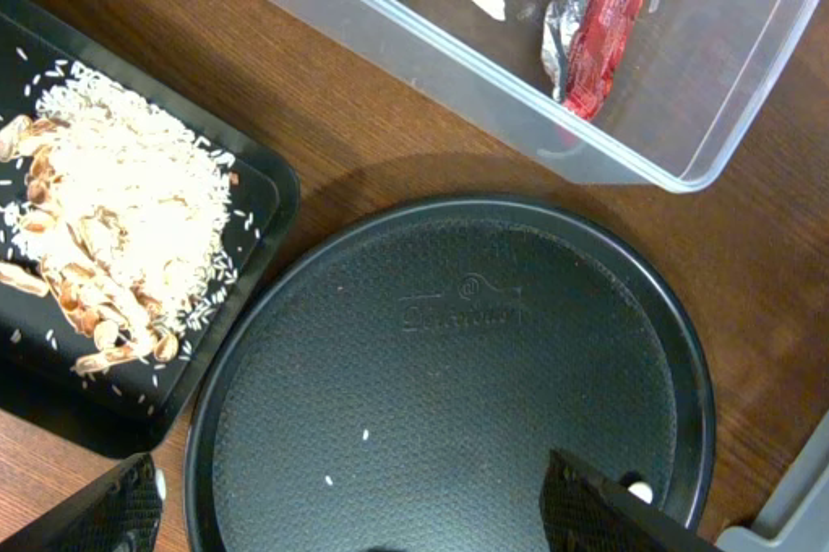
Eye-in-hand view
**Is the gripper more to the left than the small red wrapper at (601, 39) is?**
yes

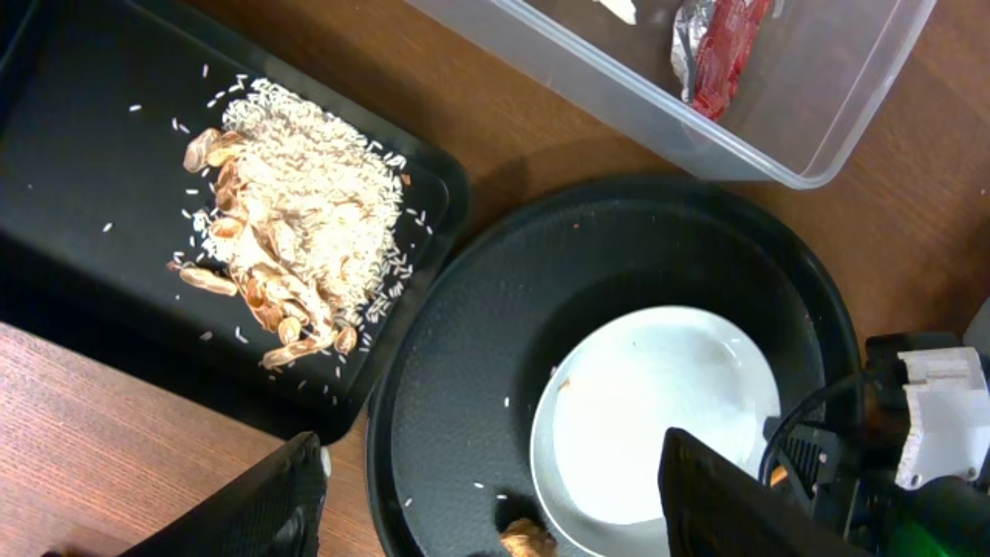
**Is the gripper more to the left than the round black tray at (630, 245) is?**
yes

